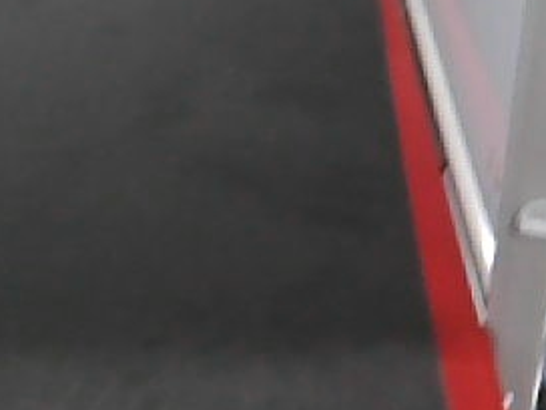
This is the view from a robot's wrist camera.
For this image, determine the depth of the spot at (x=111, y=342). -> Around 64.3 cm.
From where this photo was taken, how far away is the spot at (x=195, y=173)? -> Maybe 81.1 cm.
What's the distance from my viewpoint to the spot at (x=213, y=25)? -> About 107.1 cm.
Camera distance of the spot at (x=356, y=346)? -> I'd say 64.1 cm.
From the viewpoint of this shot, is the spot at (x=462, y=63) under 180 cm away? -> yes
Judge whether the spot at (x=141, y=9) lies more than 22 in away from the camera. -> yes
